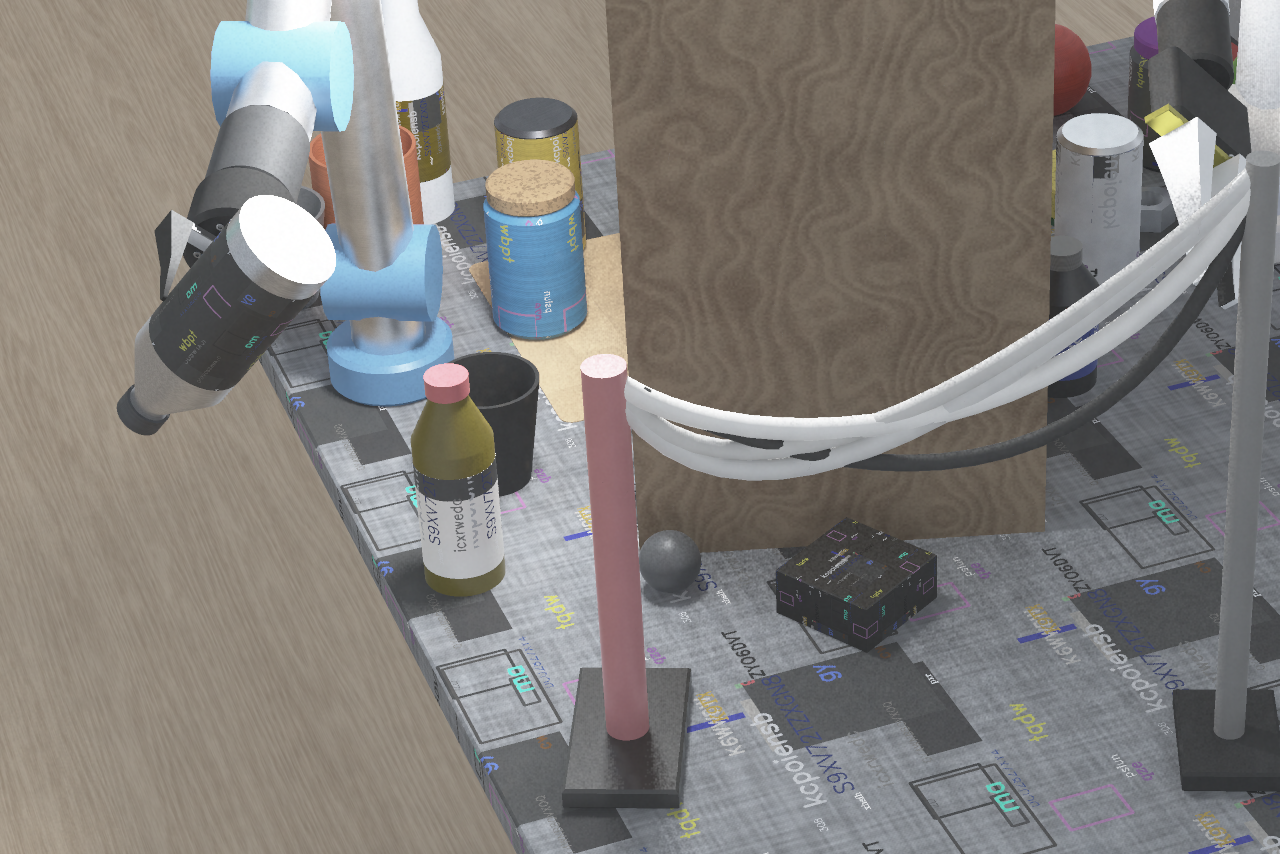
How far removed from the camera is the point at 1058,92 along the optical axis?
271.2 cm

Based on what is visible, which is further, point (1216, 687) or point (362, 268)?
point (362, 268)

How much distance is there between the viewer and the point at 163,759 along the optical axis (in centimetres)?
309.6

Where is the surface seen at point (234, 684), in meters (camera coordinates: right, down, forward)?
(-0.401, 0.255, 3.191)

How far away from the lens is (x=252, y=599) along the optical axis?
130.40 inches

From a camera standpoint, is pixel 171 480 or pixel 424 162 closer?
pixel 424 162

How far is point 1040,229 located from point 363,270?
53.5cm

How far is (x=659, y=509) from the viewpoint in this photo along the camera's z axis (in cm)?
221.5

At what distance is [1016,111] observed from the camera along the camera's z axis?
6.755ft

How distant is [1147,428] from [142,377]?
2.580 feet

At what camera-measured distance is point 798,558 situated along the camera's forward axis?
216.0cm

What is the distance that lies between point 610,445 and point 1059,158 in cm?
68.4

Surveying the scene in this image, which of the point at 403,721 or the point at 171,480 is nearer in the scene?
the point at 403,721

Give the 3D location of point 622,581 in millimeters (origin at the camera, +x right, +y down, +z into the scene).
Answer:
(-11, 95, 1973)

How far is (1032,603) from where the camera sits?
2166 mm

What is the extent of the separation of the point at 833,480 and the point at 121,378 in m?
1.657

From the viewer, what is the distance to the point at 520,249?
2437 millimetres
